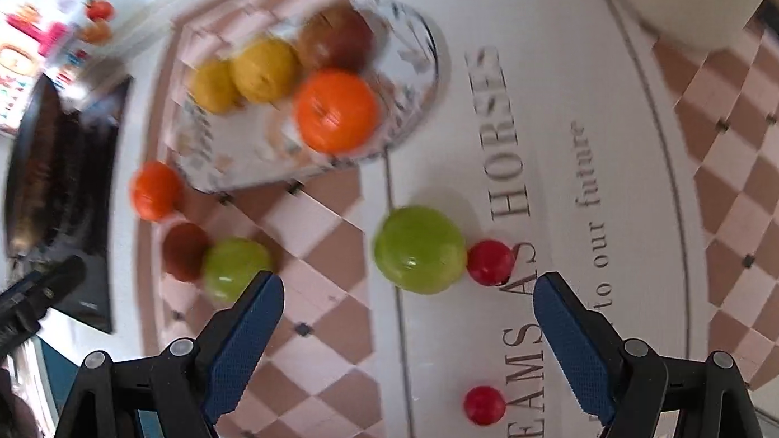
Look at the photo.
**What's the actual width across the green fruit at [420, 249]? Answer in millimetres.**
58 millimetres.

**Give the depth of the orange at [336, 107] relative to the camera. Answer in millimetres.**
230 millimetres.

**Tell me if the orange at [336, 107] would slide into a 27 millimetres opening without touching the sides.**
No.

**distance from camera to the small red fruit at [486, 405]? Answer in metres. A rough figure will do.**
0.19 metres.

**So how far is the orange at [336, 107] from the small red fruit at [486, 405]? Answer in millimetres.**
229 millimetres.

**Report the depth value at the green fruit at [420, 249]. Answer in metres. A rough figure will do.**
0.20 metres.

